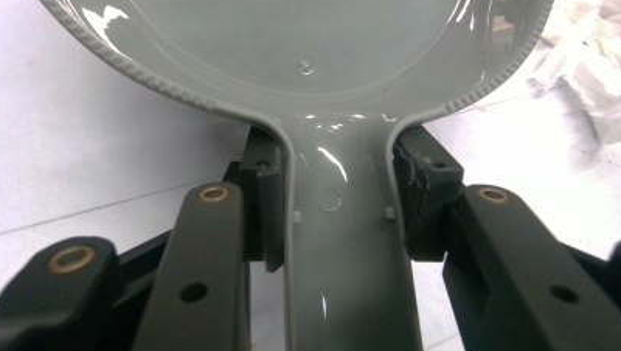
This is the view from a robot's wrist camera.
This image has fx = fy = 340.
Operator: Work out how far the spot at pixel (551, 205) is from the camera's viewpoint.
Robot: 16.3 cm
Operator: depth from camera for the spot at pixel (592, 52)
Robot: 17.9 cm
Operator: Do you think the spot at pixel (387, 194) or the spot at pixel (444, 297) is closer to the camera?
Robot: the spot at pixel (387, 194)
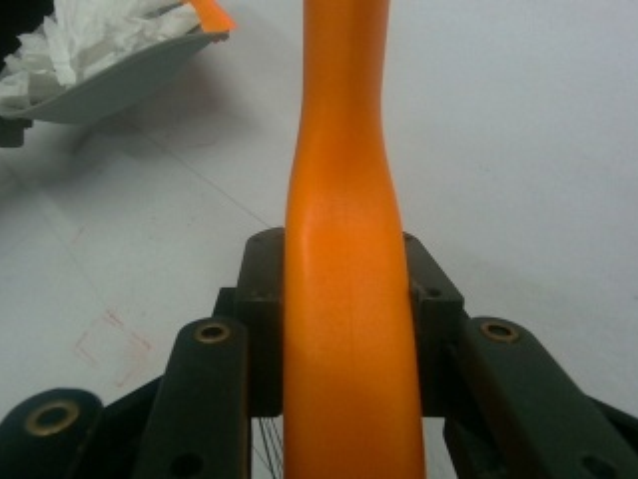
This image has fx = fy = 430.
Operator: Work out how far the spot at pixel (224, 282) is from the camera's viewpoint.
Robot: 21.9 cm
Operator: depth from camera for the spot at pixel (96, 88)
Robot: 24.3 cm
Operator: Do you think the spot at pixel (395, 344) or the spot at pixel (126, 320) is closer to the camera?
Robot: the spot at pixel (395, 344)
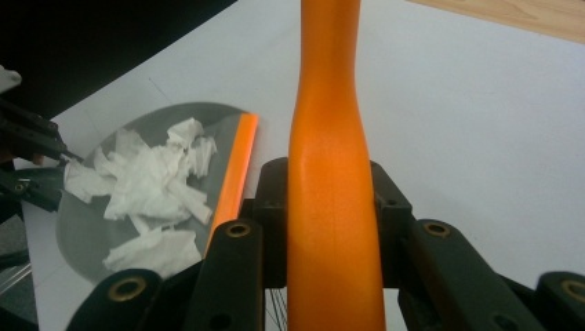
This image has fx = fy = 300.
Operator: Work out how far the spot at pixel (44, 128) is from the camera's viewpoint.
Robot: 27.9 cm
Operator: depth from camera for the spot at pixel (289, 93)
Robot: 32.4 cm
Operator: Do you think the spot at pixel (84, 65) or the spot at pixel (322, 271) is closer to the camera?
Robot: the spot at pixel (322, 271)
